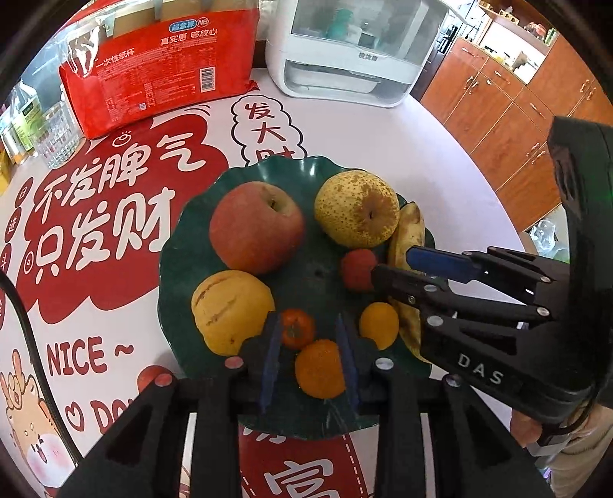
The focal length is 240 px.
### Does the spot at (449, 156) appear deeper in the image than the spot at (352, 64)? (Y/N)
Y.

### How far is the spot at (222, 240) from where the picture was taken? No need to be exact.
14 centimeters.

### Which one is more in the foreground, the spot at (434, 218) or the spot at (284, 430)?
The spot at (284, 430).

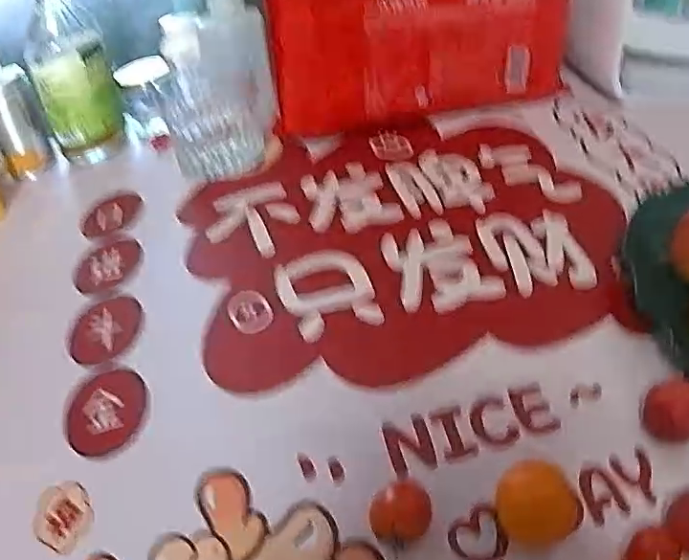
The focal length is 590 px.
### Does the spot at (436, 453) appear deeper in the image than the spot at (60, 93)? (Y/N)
N.

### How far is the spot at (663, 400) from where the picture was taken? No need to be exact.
26 centimeters.

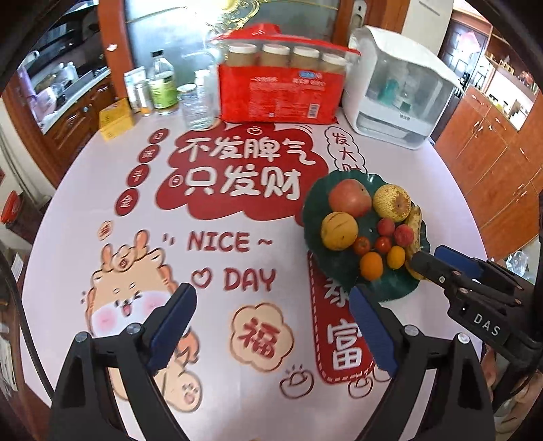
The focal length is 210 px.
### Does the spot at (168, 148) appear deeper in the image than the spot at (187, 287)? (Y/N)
Y.

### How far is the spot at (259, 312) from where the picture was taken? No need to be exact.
25 centimeters.

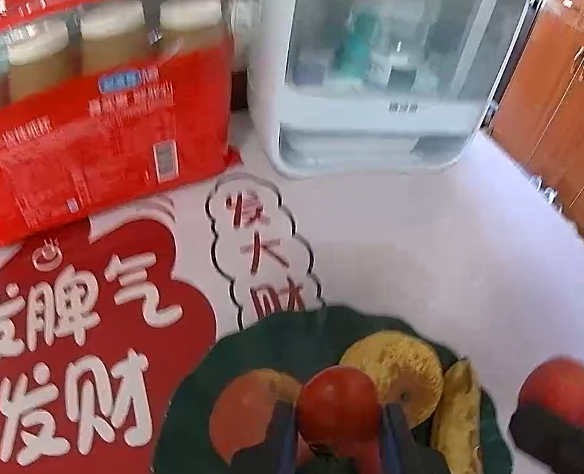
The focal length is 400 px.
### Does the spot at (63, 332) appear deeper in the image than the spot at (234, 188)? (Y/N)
N.

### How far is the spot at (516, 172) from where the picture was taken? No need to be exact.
50 centimeters.

